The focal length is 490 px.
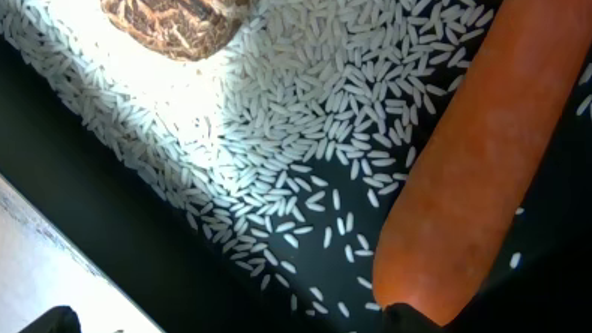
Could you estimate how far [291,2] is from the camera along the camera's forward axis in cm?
14.2

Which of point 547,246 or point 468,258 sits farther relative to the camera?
point 547,246

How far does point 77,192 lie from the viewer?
5.23 inches

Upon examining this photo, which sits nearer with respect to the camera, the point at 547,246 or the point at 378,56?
the point at 378,56

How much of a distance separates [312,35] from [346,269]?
0.256 feet

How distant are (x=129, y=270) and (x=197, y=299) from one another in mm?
25

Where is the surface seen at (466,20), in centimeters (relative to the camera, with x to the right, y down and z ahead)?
(4.9, -4.2, 14.8)

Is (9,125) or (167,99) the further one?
(167,99)

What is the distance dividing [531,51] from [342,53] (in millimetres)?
49

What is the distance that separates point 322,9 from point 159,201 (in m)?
0.080

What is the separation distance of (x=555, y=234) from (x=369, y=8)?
9.4 centimetres

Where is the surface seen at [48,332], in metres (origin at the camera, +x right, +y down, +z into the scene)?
(-0.041, 0.028, 0.076)

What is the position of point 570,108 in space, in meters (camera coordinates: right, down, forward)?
(0.081, -0.017, 0.157)

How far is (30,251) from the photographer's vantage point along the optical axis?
0.543 ft

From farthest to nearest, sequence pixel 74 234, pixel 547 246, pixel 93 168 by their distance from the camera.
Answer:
1. pixel 547 246
2. pixel 93 168
3. pixel 74 234

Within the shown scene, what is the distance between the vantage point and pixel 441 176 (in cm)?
13.8

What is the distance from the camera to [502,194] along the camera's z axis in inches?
5.30

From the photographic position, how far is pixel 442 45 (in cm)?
14.9

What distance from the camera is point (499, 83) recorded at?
133 mm

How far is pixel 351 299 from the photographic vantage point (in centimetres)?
17.3

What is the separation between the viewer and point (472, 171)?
0.440ft

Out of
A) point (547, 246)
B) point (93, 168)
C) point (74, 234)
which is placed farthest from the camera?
point (547, 246)

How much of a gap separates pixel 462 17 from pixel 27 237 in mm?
160
